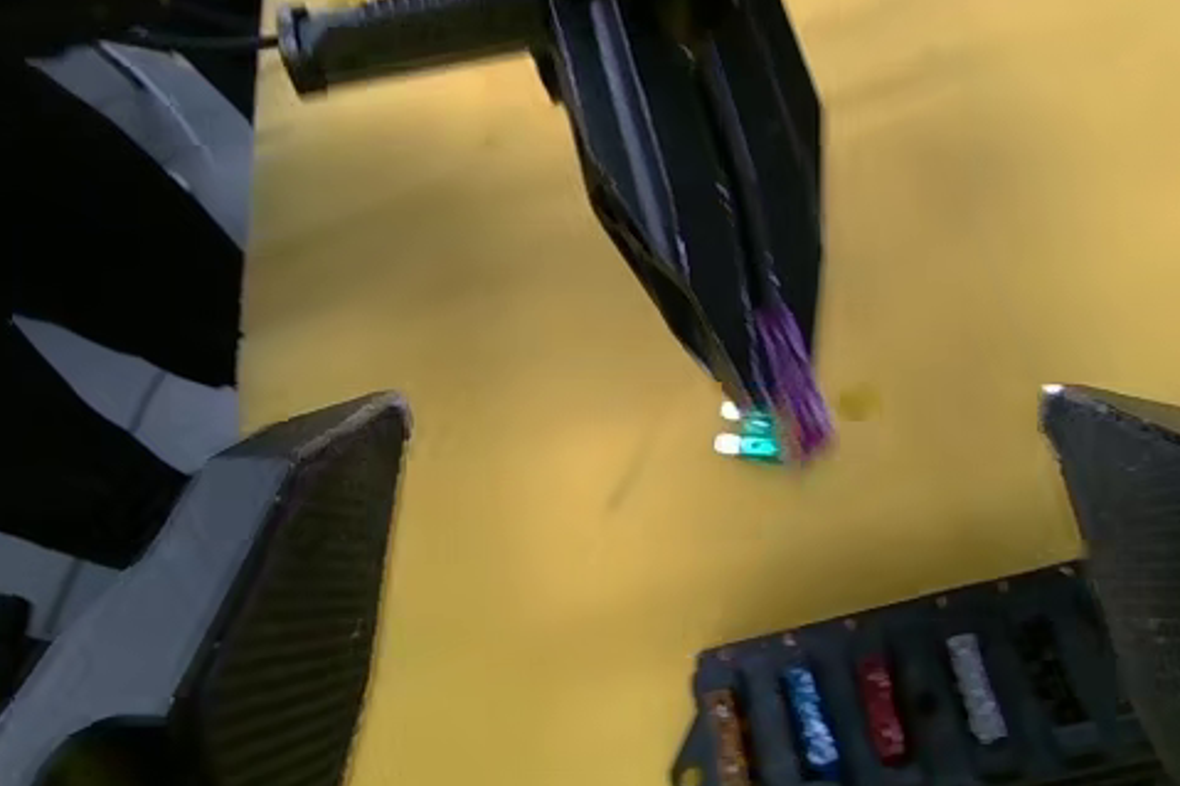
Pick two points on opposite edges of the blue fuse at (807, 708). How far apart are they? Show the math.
Physical span ≈ 2.1 cm
Opposite edges: (798, 667), (825, 780)
Apparent span = √((825 - 798)² + (780 - 667)²) = 116 px
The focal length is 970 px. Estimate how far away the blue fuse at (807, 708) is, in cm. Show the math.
Depth = focal length × physical span / apparent span = 970 × 2.1 / 116 = 17.6 cm
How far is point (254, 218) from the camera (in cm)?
35.2
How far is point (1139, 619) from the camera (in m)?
0.09
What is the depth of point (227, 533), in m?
0.07
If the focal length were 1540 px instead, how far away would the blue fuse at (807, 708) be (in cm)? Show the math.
Depth = focal length × physical span / apparent span = 1540 × 2.1 / 116 = 27.9 cm
